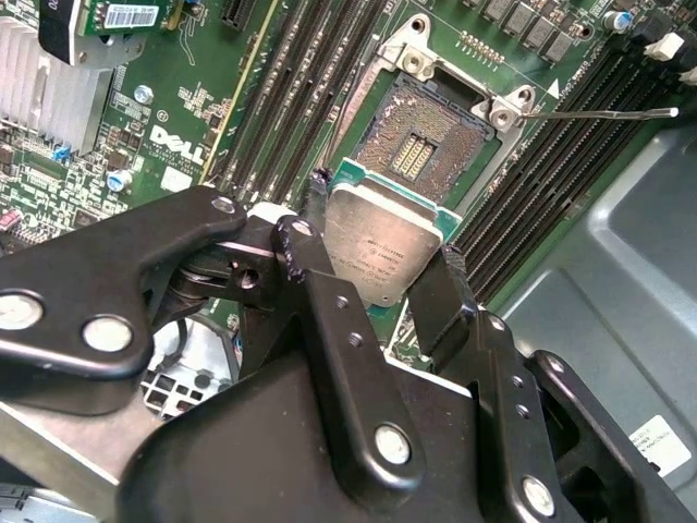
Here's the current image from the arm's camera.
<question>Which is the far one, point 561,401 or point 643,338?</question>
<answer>point 643,338</answer>
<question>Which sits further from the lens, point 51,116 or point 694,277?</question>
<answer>point 51,116</answer>
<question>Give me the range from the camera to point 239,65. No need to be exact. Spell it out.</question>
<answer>nineteen centimetres</answer>
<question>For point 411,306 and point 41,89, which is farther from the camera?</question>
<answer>point 41,89</answer>
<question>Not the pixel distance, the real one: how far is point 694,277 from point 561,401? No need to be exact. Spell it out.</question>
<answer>nine centimetres</answer>
